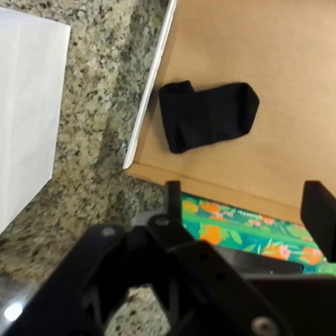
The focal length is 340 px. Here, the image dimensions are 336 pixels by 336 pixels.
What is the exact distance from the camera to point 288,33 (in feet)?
1.52

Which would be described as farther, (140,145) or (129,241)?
(140,145)

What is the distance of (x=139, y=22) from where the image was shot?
0.47 meters

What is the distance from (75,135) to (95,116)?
43 mm

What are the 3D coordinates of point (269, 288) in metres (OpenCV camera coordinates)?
(0.027, 0.033, 0.091)

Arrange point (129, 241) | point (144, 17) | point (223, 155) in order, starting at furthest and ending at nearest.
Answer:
point (223, 155), point (144, 17), point (129, 241)

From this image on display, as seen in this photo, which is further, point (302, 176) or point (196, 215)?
point (302, 176)

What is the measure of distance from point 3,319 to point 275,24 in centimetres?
55.8

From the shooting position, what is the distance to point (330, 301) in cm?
8.7

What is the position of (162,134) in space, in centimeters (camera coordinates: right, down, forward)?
(-0.9, -5.0, 51.7)

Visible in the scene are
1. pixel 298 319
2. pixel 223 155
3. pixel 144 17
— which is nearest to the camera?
pixel 298 319

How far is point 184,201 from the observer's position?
0.50 metres

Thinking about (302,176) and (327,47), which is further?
(302,176)

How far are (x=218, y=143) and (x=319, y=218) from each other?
1.247 feet

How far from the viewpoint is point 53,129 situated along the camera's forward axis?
499 mm

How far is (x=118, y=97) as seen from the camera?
0.50m

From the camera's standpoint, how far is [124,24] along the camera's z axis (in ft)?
1.54

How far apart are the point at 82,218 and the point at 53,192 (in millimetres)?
64

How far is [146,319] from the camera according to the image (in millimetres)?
498

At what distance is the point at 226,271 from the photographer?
0.296 ft

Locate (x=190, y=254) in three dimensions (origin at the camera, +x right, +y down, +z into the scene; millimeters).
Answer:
(6, 25, 97)

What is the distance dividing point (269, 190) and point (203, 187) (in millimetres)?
109

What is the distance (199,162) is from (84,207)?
19.9 cm
